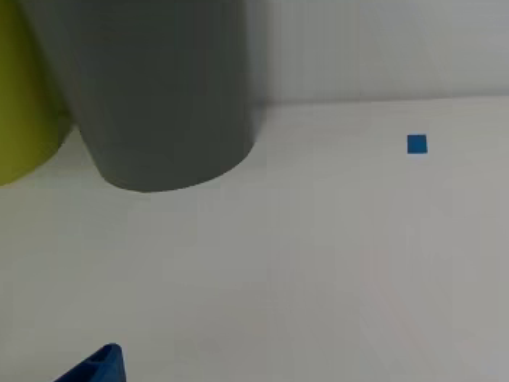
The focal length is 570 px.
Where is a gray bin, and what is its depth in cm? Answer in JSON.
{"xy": [148, 35], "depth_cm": 42.8}
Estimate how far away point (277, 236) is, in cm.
44.8
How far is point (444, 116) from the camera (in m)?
0.602
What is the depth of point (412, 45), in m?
0.614
